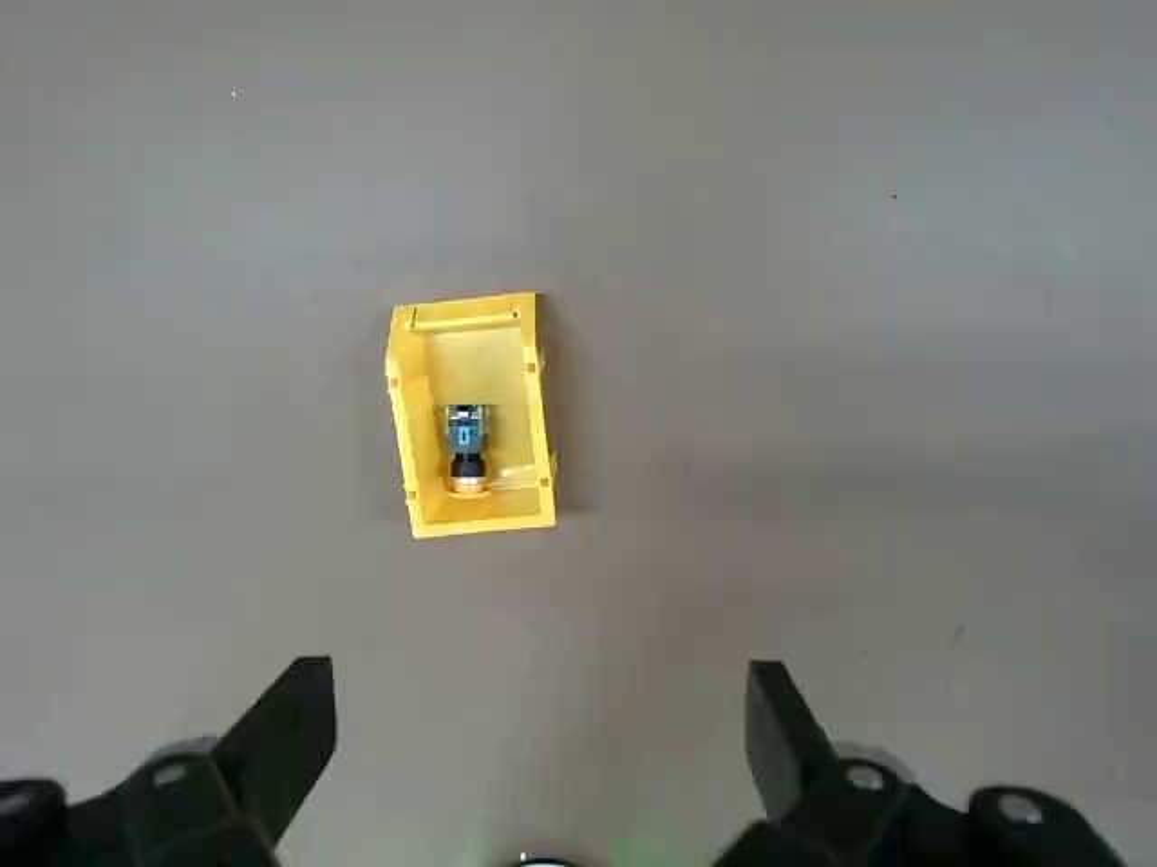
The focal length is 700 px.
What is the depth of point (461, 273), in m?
0.58
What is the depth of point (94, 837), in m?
0.09
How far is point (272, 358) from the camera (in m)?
0.60
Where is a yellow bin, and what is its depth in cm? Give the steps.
Position in the image: (467, 351)
Edges: (457, 299), (481, 531)
Size in the image = √((481 − 457)² + (531 − 299)²) = 233 px
True size ≈ 18.3 cm
Depth = focal length × true size ÷ size in the image = 700 × 18.3 ÷ 233 = 55.0 cm
